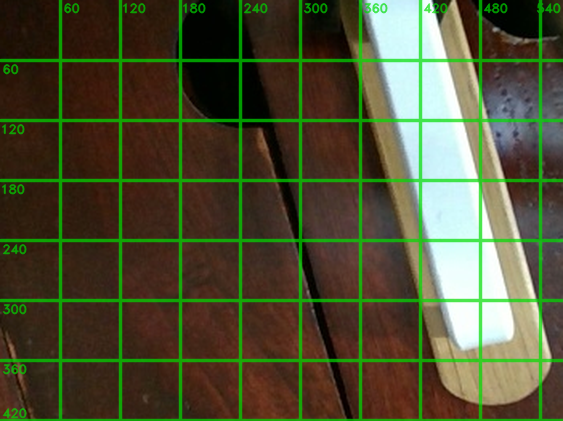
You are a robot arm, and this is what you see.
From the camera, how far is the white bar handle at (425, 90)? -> The depth at the white bar handle at (425, 90) is 135 millimeters.
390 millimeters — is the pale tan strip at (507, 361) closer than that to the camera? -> Yes
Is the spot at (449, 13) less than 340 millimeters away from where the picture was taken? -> Yes
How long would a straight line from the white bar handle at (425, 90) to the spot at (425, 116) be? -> The direct distance between the white bar handle at (425, 90) and the spot at (425, 116) works out to 6 millimeters.
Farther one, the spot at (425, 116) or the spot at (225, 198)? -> Between the spot at (425, 116) and the spot at (225, 198), the one lying at greater depth is the spot at (225, 198).
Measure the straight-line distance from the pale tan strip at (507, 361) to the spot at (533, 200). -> A string stretched from the pale tan strip at (507, 361) to the spot at (533, 200) would measure 43 millimeters.
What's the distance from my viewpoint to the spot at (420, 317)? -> The camera's distance to the spot at (420, 317) comes out to 167 millimeters.
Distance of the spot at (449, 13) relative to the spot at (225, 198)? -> The spot at (449, 13) lies at a distance from the spot at (225, 198) of about 79 millimeters.
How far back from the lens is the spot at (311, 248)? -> The camera is separated from the spot at (311, 248) by 174 millimeters.
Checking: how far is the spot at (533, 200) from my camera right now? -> The spot at (533, 200) sits 160 millimeters from the camera.
